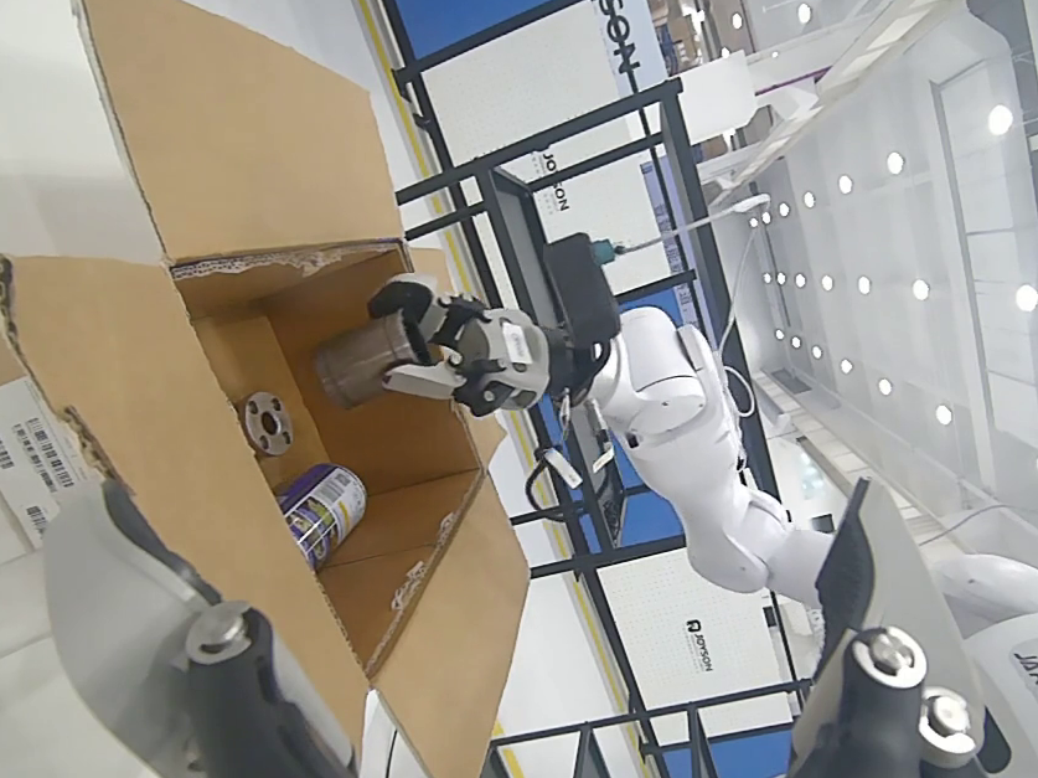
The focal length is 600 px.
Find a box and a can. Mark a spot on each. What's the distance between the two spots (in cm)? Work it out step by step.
Box: pixel (252, 152), depth: about 32.0 cm
Can: pixel (324, 503), depth: about 47.9 cm
Difference across the image: about 20.6 cm
Depth difference = 47.9 - 32.0 = 15.9 cm
Distance = sqrt(difference across the image^2 + depth difference^2) = sqrt(20.6^2 + 15.9^2) = 26.0 cm
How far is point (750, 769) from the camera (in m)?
3.48
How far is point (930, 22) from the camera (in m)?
4.15
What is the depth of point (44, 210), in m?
0.36
